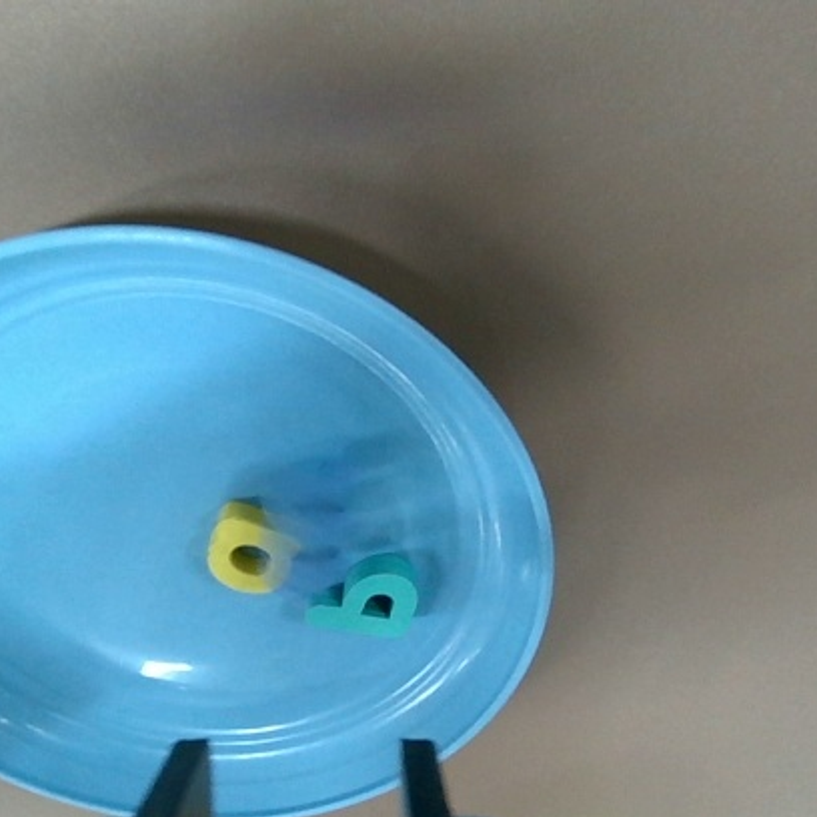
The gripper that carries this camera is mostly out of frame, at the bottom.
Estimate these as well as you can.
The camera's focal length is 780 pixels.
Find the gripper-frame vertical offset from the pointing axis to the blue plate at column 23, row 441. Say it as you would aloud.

up by seven centimetres

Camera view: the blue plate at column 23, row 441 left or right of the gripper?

left

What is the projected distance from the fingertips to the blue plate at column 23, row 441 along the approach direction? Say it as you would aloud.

five centimetres

